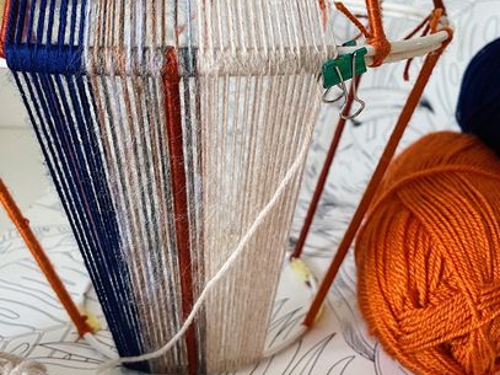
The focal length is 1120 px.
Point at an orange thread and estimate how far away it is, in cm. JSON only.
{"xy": [179, 196], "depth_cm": 43.9}
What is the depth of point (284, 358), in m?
0.530
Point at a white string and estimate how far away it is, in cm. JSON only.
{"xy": [219, 272], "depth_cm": 45.0}
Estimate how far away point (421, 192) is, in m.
0.526
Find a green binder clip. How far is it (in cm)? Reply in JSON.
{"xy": [344, 67], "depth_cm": 41.2}
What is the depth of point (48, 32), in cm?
40.2
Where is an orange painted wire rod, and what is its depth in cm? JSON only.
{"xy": [375, 183], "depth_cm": 48.3}
